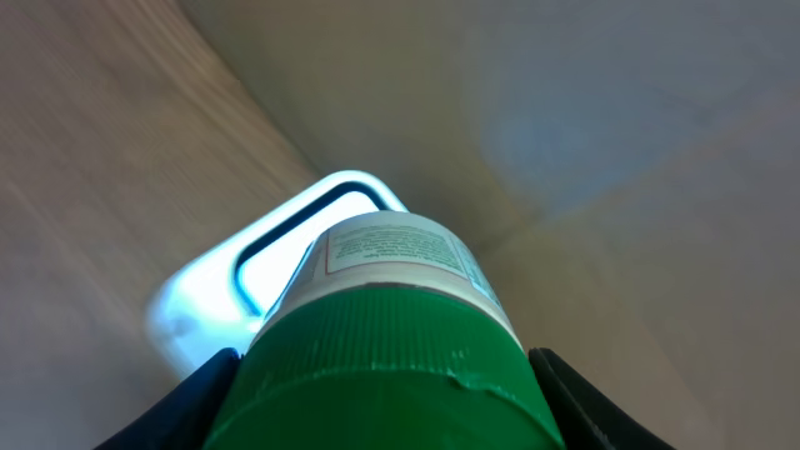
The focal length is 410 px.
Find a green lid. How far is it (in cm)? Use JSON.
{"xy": [384, 369], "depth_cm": 6.1}
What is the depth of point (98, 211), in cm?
22.6
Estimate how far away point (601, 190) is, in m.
0.20
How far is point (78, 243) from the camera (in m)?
0.21
